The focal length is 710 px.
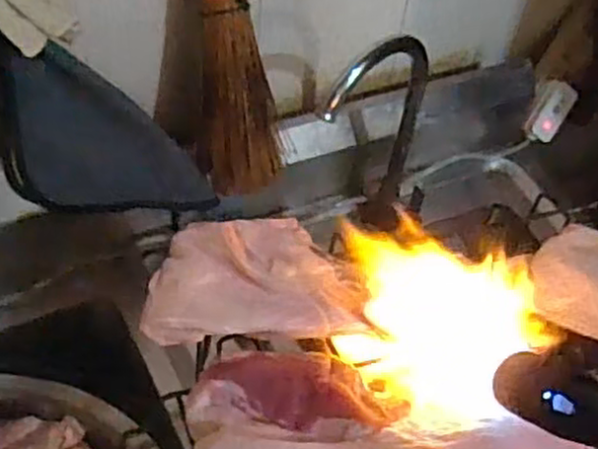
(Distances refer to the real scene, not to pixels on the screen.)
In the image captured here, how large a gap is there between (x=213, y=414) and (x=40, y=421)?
1.275 ft

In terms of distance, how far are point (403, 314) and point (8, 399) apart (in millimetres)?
489

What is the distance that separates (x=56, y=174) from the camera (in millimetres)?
693

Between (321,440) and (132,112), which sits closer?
(321,440)

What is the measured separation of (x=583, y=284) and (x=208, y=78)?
422 millimetres

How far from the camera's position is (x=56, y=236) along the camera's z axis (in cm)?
72.3

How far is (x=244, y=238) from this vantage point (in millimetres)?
458

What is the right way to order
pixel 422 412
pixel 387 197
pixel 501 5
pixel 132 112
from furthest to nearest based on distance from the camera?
pixel 501 5, pixel 387 197, pixel 132 112, pixel 422 412

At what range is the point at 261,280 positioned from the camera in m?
0.446

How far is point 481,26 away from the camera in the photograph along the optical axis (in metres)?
0.997

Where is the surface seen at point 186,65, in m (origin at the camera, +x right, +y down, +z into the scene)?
(-0.120, -0.166, 0.762)

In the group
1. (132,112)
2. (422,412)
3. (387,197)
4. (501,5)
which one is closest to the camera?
(422,412)

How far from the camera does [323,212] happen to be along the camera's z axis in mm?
939

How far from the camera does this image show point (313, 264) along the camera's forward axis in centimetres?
47.1

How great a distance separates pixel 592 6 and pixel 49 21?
69.3cm

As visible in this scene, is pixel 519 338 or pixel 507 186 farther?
pixel 507 186

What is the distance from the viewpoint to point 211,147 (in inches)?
29.93

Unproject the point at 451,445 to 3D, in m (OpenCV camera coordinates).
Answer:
(0.082, 0.119, 0.378)

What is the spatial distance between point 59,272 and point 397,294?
417 mm

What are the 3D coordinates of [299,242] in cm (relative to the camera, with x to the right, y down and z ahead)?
(0.0, 1.3, 49.0)

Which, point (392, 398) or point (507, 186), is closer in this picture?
point (392, 398)

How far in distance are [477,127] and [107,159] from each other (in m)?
0.519

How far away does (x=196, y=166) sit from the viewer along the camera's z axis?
29.97 inches
